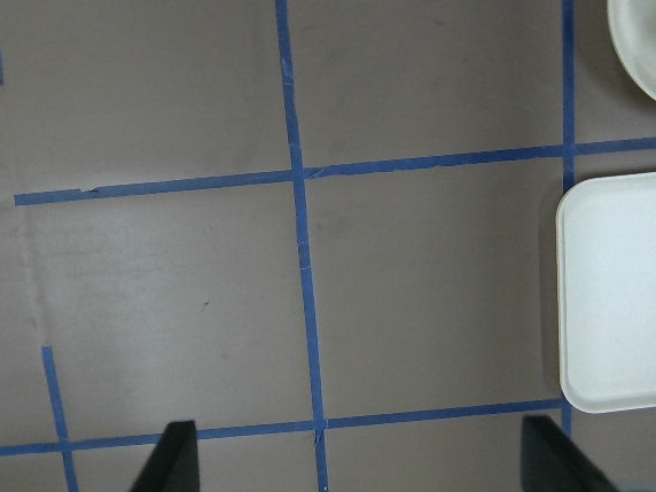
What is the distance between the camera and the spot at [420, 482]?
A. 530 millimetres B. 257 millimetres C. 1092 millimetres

A.

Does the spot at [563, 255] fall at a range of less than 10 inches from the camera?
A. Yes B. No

B.

